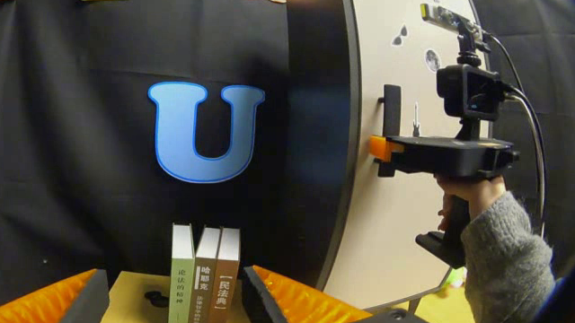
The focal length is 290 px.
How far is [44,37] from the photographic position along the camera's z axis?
479mm

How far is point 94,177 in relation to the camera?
2.080ft

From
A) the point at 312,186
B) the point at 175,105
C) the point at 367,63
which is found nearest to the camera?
the point at 367,63

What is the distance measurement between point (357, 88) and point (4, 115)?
81.4 cm

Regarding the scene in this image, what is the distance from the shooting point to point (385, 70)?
1.434 feet

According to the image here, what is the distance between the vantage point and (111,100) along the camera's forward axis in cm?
63.2

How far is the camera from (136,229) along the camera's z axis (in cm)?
72.9

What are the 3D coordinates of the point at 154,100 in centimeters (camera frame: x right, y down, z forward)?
(-35.0, -19.0, 69.4)

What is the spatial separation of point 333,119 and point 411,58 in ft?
0.629

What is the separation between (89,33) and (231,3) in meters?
0.446

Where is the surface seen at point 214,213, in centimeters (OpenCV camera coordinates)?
(-21.4, 18.0, 84.0)

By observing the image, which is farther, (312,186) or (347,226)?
(312,186)

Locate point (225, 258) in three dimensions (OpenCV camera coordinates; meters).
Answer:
(-0.101, 0.206, 0.500)

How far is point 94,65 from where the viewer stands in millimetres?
588

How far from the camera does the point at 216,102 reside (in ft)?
2.570

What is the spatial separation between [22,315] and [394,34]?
0.569m

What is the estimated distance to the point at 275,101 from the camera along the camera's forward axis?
0.867 meters

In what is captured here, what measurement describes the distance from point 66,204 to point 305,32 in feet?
2.657

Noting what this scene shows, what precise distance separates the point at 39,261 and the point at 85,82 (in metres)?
0.641

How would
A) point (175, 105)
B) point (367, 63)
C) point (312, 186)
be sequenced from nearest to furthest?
point (367, 63)
point (312, 186)
point (175, 105)

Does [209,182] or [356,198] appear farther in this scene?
[209,182]

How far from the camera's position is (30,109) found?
1.660ft
